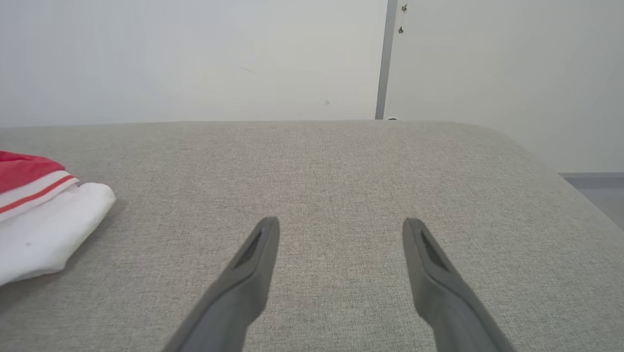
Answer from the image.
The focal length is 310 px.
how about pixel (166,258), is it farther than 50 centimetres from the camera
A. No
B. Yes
A
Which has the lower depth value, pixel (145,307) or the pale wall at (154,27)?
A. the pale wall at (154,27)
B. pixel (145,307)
B
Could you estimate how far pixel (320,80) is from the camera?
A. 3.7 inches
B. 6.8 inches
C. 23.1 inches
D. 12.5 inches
C
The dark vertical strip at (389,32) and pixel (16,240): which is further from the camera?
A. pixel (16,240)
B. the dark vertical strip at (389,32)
B
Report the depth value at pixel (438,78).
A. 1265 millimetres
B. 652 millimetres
B
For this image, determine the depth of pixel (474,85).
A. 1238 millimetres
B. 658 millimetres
B
